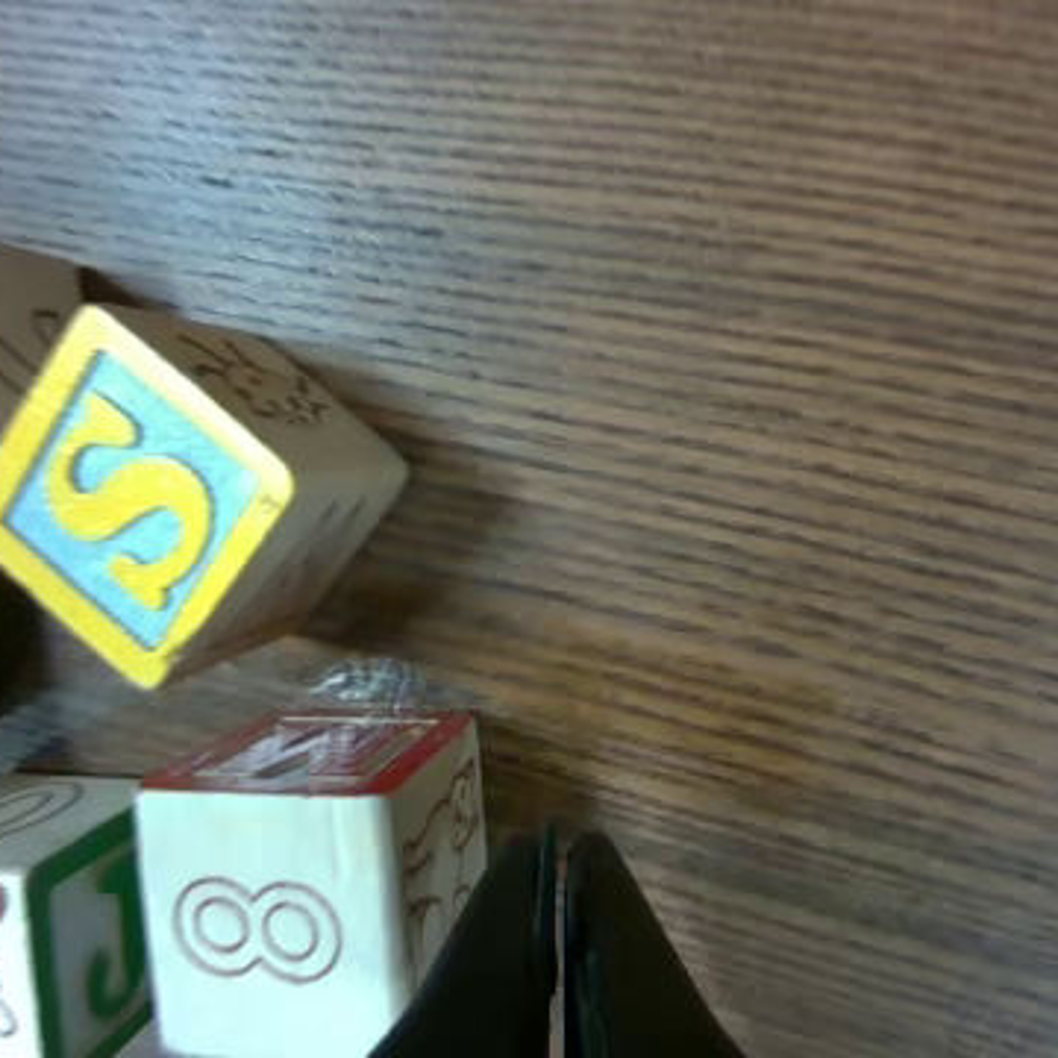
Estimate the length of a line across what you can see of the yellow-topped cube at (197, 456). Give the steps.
Real span ≈ 3.9 cm
Endpoints: (65, 622), (278, 356)
Apparent span = √((278 − 65)² + (622 − 356)²) = 341 px
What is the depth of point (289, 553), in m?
0.104
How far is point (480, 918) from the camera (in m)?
0.072
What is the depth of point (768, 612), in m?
0.114
